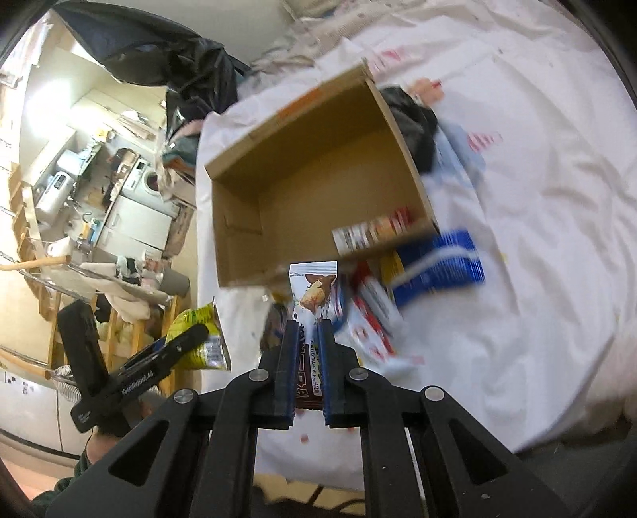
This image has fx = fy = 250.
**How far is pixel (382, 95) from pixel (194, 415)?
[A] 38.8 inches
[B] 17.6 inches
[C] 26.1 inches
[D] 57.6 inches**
[B] 17.6 inches

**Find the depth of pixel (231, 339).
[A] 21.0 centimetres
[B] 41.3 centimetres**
[B] 41.3 centimetres

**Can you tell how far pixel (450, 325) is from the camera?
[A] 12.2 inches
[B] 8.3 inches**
[B] 8.3 inches

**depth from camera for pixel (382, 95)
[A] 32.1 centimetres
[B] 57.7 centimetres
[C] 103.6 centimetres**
[A] 32.1 centimetres

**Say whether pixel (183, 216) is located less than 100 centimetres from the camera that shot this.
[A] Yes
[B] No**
[B] No

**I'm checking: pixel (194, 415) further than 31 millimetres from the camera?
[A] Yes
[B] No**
[A] Yes

